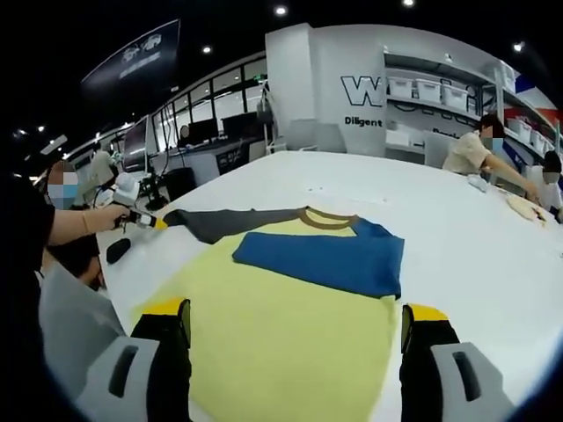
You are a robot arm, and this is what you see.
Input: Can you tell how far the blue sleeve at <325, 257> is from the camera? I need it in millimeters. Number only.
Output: 305
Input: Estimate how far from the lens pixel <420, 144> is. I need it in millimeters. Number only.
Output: 1748
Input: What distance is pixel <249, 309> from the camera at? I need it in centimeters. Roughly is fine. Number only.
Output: 23
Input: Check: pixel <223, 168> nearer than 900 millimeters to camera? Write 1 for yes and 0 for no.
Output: 0
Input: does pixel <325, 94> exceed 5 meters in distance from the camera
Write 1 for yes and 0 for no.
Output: 0
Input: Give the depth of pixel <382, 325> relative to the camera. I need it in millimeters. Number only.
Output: 189
